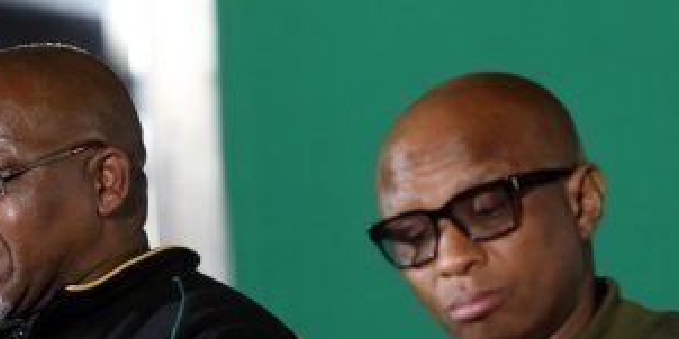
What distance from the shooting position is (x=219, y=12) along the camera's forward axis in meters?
7.62

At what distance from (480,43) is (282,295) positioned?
0.65m

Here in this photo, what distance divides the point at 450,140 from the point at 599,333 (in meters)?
0.24

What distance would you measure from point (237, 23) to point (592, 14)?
884mm

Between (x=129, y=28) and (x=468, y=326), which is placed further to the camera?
(x=129, y=28)

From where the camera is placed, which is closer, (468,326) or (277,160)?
(468,326)

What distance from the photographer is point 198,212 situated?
774 centimetres

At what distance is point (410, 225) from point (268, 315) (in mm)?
1234

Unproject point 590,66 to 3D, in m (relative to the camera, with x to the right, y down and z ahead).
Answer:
(0.39, -0.16, 6.86)

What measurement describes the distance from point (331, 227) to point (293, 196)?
116 mm

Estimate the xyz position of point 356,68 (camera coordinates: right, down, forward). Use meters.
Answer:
(0.03, -0.17, 7.27)

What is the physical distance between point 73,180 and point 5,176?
13cm

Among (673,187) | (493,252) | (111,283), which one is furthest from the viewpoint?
(673,187)

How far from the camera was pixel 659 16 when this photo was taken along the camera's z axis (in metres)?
6.79

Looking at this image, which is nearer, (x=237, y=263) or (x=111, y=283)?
(x=111, y=283)

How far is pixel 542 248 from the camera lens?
4289 mm

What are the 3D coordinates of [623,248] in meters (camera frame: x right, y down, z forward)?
(0.44, 0.12, 6.81)

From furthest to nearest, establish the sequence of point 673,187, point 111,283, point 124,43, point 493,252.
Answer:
point 124,43
point 673,187
point 111,283
point 493,252

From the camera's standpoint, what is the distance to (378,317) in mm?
7241

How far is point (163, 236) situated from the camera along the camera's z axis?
789 cm

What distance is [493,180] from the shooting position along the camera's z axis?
4.25 metres

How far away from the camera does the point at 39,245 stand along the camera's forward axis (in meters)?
5.63

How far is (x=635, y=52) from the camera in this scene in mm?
6812
